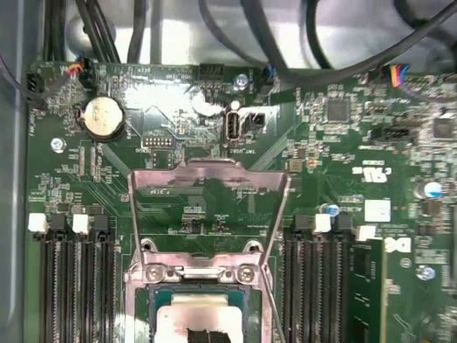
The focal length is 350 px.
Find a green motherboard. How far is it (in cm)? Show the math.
Position in the image: (368, 159)
Opposite edges: (25, 238), (454, 238)
Size in the image = 454 − 25 = 429 px
Physical size ≈ 22.7 cm
Depth = focal length × physical size ÷ size in the image = 350 × 22.7 ÷ 429 = 18.5 cm
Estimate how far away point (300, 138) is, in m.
0.183
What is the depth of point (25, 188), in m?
0.180
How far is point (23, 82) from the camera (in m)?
0.173
